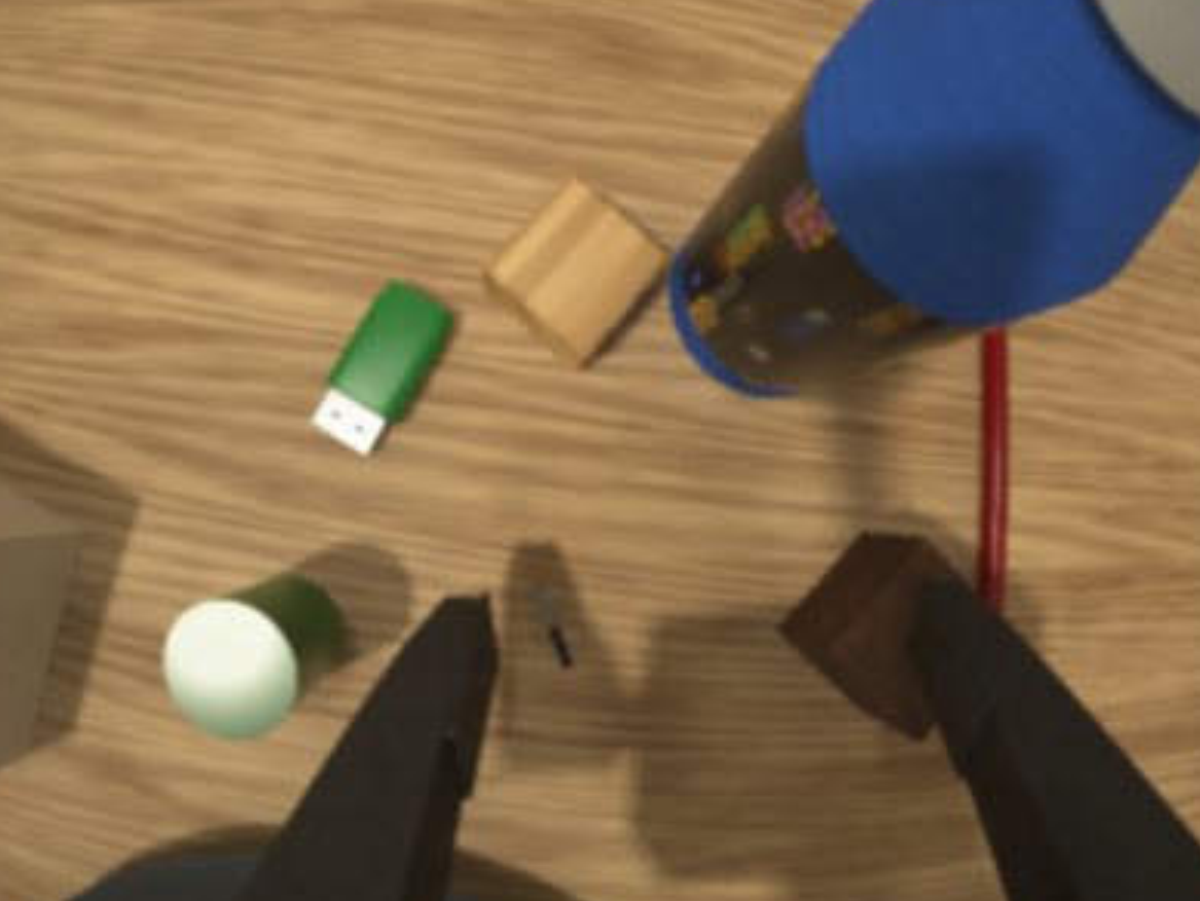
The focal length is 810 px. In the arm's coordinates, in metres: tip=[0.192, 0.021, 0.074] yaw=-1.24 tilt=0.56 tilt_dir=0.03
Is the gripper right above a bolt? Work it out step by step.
Bolt: pixel (553, 624)
Spot straight below the gripper: (663, 598)
Gap right in the picture ≈ -0.026 m
Gap up in the picture ≈ -0.005 m
Picture right, in the arm's axes = (cos(yaw), sin(yaw)) = (cos(-1.24), sin(-1.24)) = (0.325, -0.946)
Picture up, in the arm's axes = (-sin(yaw), cos(yaw)) = (0.946, 0.325)
Move = gap right · picture right + gap up · picture up = -0.026 · (0.325, -0.946) + (-0.005) · (0.946, 0.325) = (-0.013, 0.023) m
New position = tip + move = (0.192, 0.021) + (-0.013, 0.023) = (0.179, 0.044) m
Length of the move = √((-0.013)² + 0.023²) = 0.026 m
Lined up (within 0.02 m)? 0.026 ≥ 0.02, so no
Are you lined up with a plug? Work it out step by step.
Plug: pixel (384, 365)
Spot straight below the gripper: (663, 598)
Gap right in the picture ≈ -0.063 m
Gap up in the picture ≈ 0.052 m
Picture right, in the arm's axes = (cos(yaw), sin(yaw)) = (cos(-1.24), sin(-1.24)) = (0.325, -0.946)
Picture up, in the arm's axes = (-sin(yaw), cos(yaw)) = (0.946, 0.325)
Move = gap right · picture right + gap up · picture up = -0.063 · (0.325, -0.946) + 0.052 · (0.946, 0.325) = (0.029, 0.076) m
New position = tip + move = (0.192, 0.021) + (0.029, 0.076) = (0.221, 0.097) m
Length of the move = √(0.029² + 0.076²) = 0.081 m
Lined up (within 0.02 m)? 0.081 ≥ 0.02, so no
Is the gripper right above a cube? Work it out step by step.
Cube: pixel (871, 627)
Spot straight below the gripper: (663, 598)
Gap right in the picture ≈ 0.036 m
Gap up in the picture ≈ -0.005 m
Picture right, in the arm's axes = (cos(yaw), sin(yaw)) = (cos(-1.24), sin(-1.24)) = (0.325, -0.946)
Picture up, in the arm's axes = (-sin(yaw), cos(yaw)) = (0.946, 0.325)
Move = gap right · picture right + gap up · picture up = 0.036 · (0.325, -0.946) + (-0.005) · (0.946, 0.325) = (0.007, -0.036) m
New position = tip + move = (0.192, 0.021) + (0.007, -0.036) = (0.199, -0.015) m
Length of the move = √(0.007² + (-0.036)²) = 0.037 m
Lined up (within 0.02 m)? 0.037 ≥ 0.02, so no
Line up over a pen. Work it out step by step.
Pen: pixel (994, 467)
Spot straight below the gripper: (663, 598)
Gap right in the picture ≈ 0.087 m
Gap up in the picture ≈ 0.027 m
Picture right, in the arm's axes = (cos(yaw), sin(yaw)) = (cos(-1.24), sin(-1.24)) = (0.325, -0.946)
Picture up, in the arm's axes = (-sin(yaw), cos(yaw)) = (0.946, 0.325)
Move = gap right · picture right + gap up · picture up = 0.087 · (0.325, -0.946) + 0.027 · (0.946, 0.325) = (0.054, -0.074) m
New position = tip + move = (0.192, 0.021) + (0.054, -0.074) = (0.246, -0.053) m
Length of the move = √(0.054² + (-0.074)²) = 0.092 m
Already lined up (within 0.02 m)? 0.092 ≥ 0.02, so no
